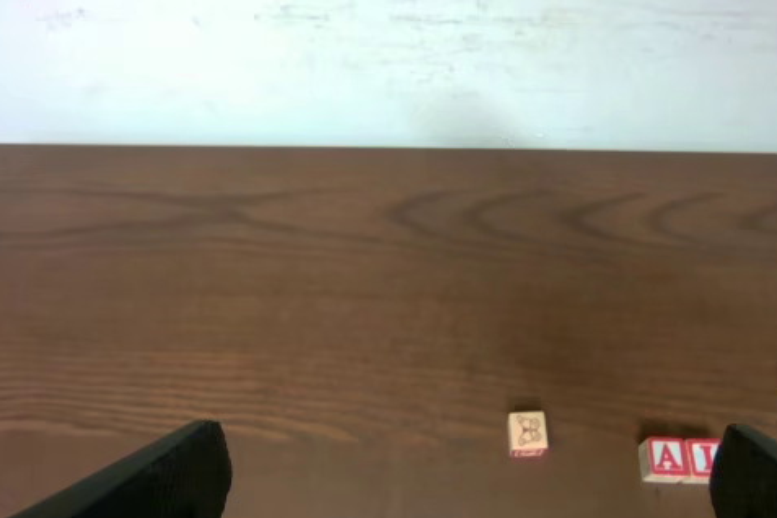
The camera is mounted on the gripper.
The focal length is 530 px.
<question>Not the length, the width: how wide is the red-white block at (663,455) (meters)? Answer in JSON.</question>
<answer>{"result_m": 0.036}</answer>
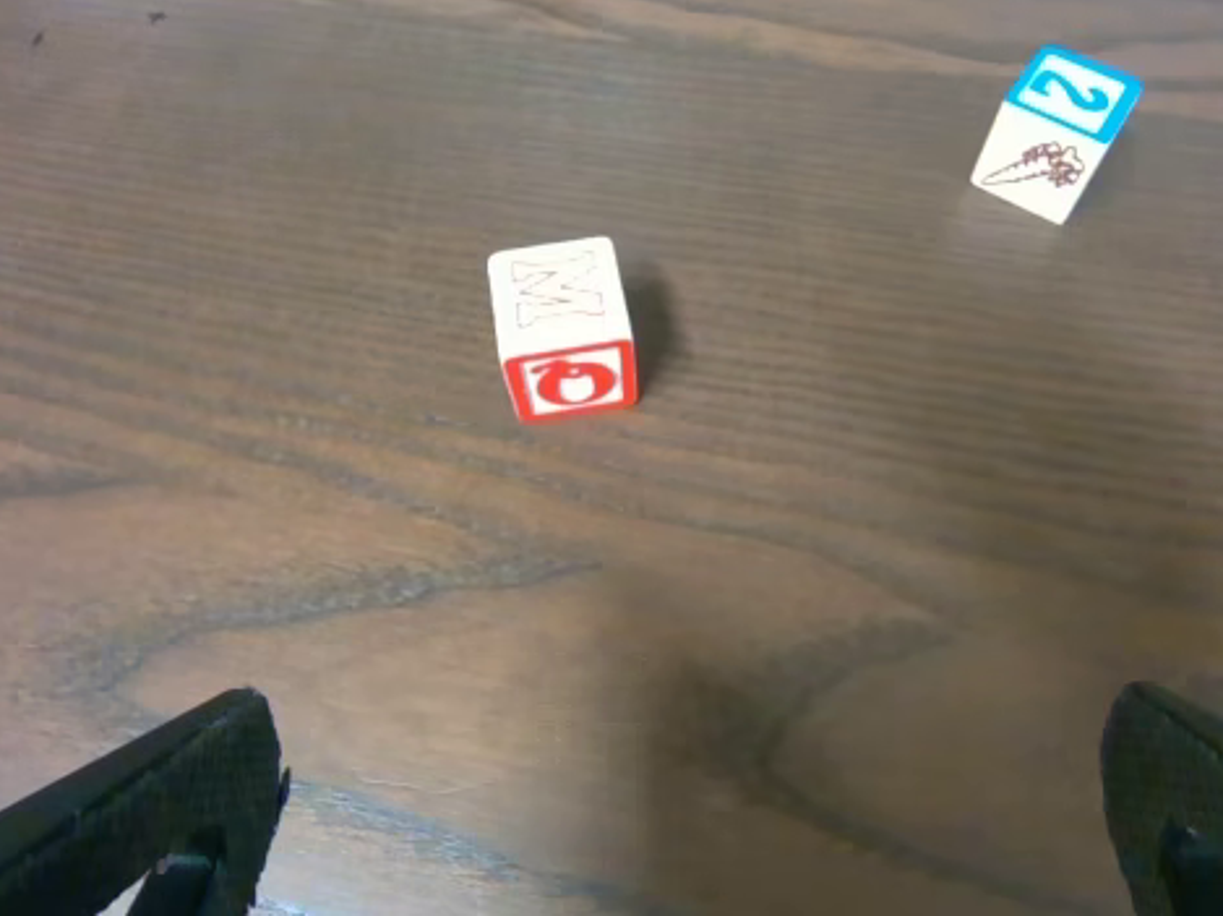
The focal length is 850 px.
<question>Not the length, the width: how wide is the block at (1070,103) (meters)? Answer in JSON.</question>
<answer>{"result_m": 0.030}</answer>
